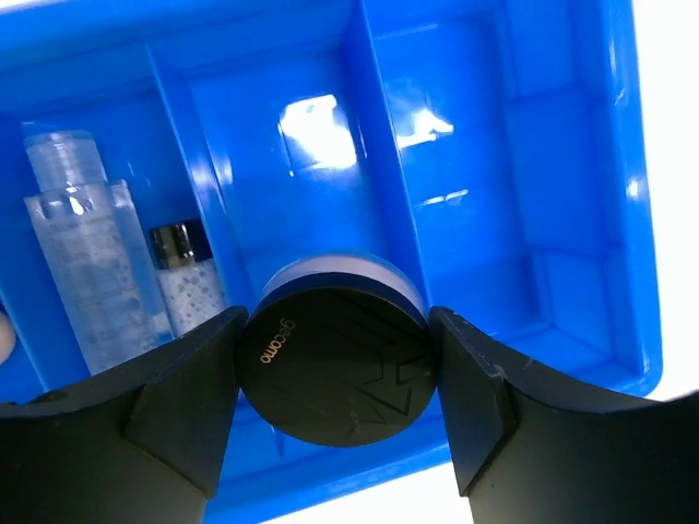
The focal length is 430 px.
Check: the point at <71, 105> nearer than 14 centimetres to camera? no
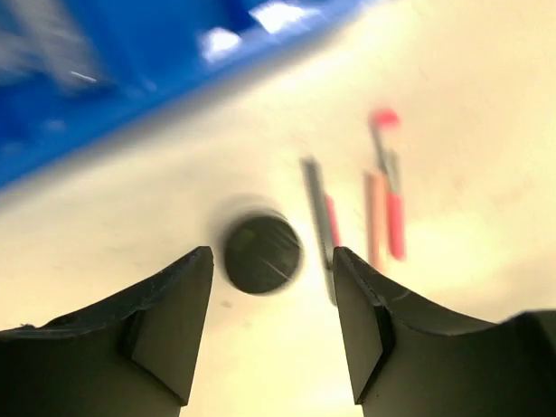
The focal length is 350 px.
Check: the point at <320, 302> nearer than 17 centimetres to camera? no
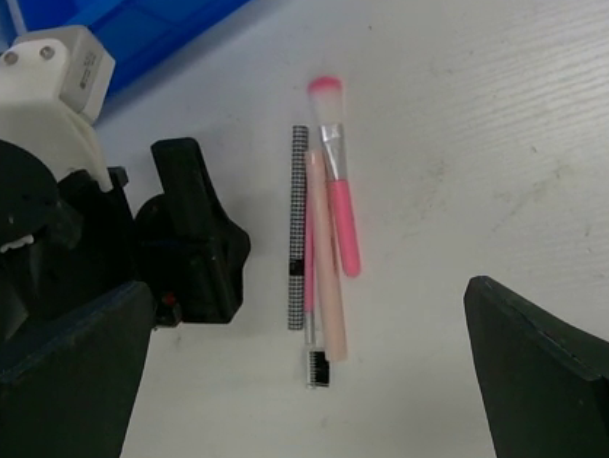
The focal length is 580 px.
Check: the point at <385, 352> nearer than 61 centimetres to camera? yes
